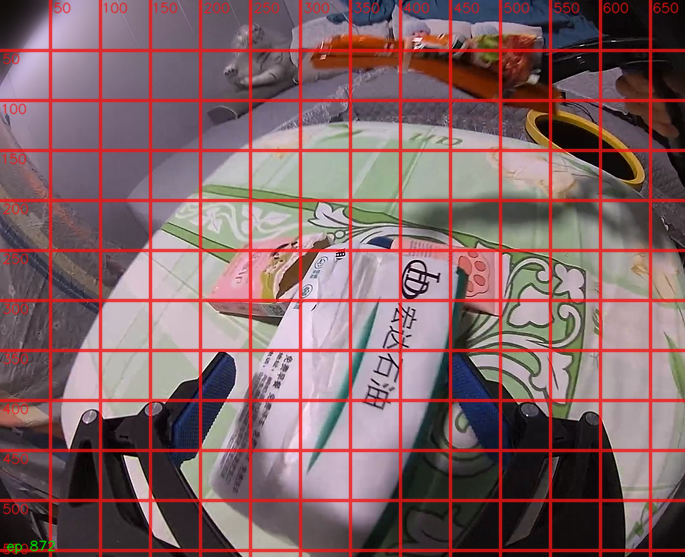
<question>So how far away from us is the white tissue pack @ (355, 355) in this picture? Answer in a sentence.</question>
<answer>It's roughly 0.102 meters from the lens.</answer>
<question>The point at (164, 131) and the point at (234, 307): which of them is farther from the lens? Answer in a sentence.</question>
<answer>The point at (164, 131) is more distant.</answer>
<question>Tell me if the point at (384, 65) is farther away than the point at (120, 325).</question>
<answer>no</answer>
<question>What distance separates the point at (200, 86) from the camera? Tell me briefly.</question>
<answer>Approximately 1.211 meters.</answer>
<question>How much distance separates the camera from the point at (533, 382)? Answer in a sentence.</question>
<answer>I'd say 0.117 meters.</answer>
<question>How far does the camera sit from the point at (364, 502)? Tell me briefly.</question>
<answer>Roughly 0.073 meters.</answer>
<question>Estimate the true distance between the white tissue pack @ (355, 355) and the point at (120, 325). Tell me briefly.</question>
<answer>Just about 0.326 meters.</answer>
